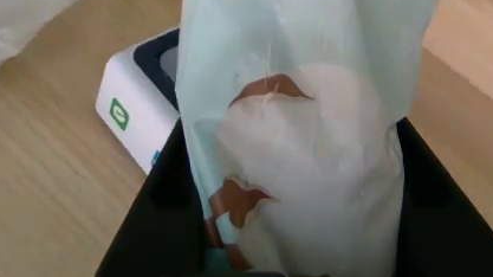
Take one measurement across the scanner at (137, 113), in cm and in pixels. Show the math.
Actual span ~ 7.8 cm
Edge pixels: (137, 45), (137, 162)
Span in pixels = 162 - 45 = 117 px
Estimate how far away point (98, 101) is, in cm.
26.6
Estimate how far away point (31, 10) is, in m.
0.243
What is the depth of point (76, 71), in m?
0.299
